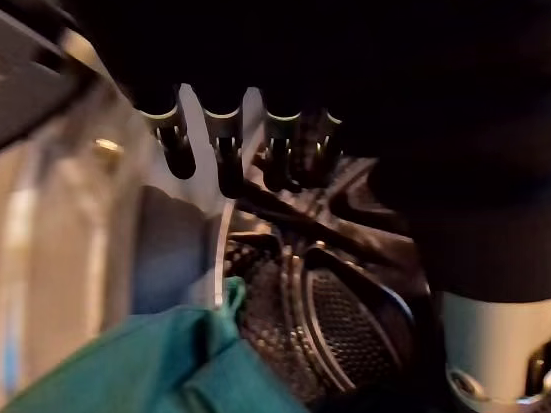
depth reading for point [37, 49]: 15 cm.
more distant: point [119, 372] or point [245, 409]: Point [119, 372].
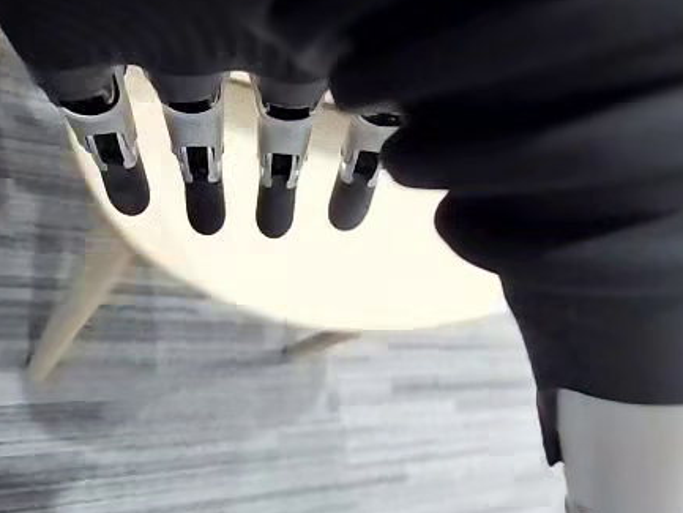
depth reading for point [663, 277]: 6 cm.
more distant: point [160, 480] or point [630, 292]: Point [160, 480].
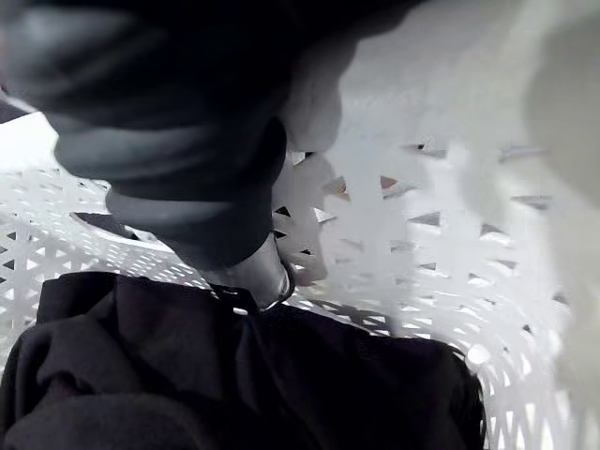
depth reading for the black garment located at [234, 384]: 14 cm.
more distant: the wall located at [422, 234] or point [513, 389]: Point [513, 389].
